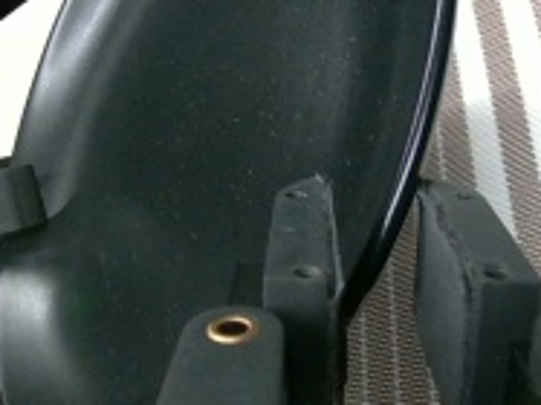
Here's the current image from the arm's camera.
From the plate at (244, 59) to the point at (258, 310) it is 13.1 centimetres.
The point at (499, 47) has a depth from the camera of 24.4 centimetres.
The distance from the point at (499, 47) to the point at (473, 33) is 1.7 centimetres.
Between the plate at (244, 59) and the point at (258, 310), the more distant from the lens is the plate at (244, 59).
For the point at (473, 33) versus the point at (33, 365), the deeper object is the point at (473, 33).
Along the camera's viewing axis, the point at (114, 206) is 22.4 centimetres out.
